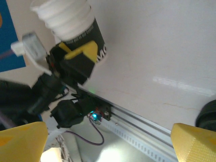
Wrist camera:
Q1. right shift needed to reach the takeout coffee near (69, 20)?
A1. No.

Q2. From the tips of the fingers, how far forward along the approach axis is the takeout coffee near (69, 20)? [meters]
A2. About 0.159 m, forward only.

